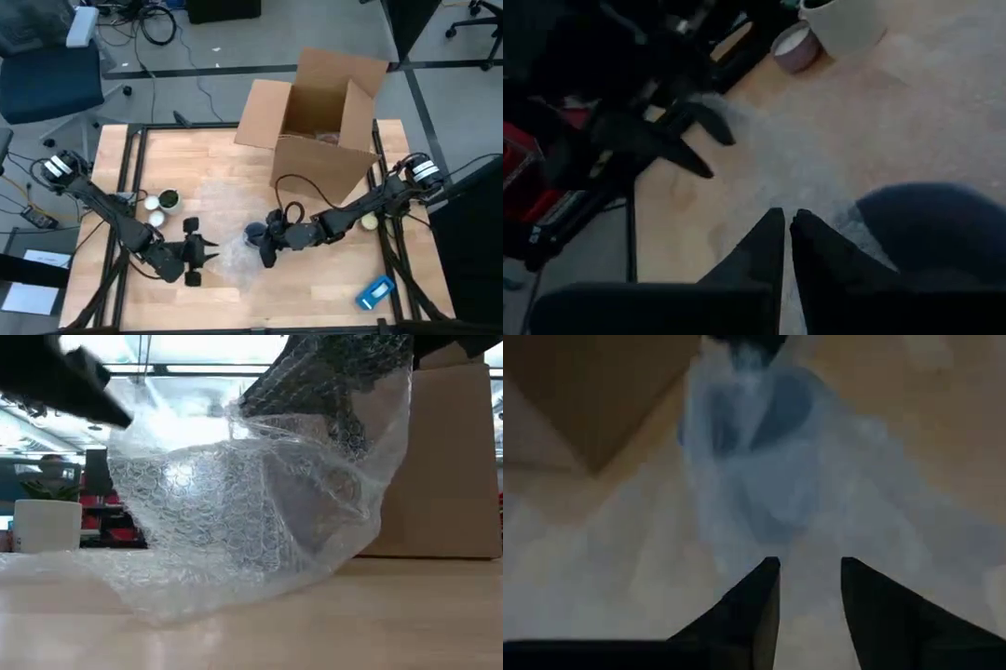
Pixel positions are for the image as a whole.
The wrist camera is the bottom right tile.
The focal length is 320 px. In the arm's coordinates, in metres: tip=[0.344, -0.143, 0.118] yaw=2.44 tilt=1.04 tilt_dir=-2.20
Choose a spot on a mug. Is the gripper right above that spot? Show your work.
Mug: at (756, 444)
Going straight down, the gripper lands at: (818, 663)
Gap right in the image: about -0.048 m
Gap up in the image: about 0.211 m
Image right, in the arm's axes = (cos(yaw), sin(yaw)) = (cos(2.44), sin(2.44)) = (-0.764, 0.645)
Image up, in the arm's axes = (-sin(yaw), cos(yaw)) = (-0.645, -0.764)
Move = gap right * image right + gap up * image up = -0.048 * (-0.764, 0.645) + 0.211 * (-0.645, -0.764) = (-0.099, -0.192) m
Target = tip + move = (0.344, -0.143) + (-0.099, -0.192) = (0.245, -0.335) m
Length of the move = sqrt((-0.099)^2 + (-0.192)^2) = 0.216 m
Lined up (within 0.02 m)? 0.216 >= 0.02, so no
